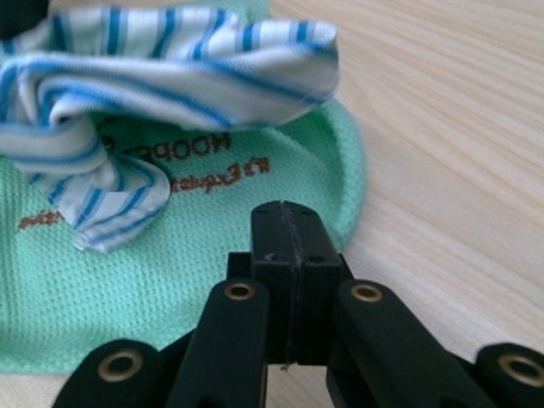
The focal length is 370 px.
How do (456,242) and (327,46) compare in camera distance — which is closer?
(327,46)

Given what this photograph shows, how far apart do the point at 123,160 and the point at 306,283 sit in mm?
69

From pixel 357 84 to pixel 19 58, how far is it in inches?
5.13

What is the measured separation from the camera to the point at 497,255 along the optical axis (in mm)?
132

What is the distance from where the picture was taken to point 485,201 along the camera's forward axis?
140 millimetres

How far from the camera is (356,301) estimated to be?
0.068m

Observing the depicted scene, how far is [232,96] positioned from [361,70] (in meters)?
0.105

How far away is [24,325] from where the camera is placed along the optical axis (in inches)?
3.83

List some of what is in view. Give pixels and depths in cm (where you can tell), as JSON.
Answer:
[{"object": "striped cloth", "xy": [114, 77], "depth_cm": 7.1}, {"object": "green mesh cloth", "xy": [53, 288]}]

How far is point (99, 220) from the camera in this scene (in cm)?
9.8

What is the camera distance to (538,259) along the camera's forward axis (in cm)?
13.2

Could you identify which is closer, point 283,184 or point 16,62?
point 16,62

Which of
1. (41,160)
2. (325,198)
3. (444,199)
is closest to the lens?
(41,160)

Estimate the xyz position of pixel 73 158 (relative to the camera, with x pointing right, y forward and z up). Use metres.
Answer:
(-0.044, 0.078, 0.010)

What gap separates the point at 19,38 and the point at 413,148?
0.134 metres

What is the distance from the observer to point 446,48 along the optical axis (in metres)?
0.171

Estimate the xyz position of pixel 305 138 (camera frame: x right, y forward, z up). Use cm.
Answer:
(1.1, 13.0, 2.3)

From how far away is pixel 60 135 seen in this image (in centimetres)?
7.8
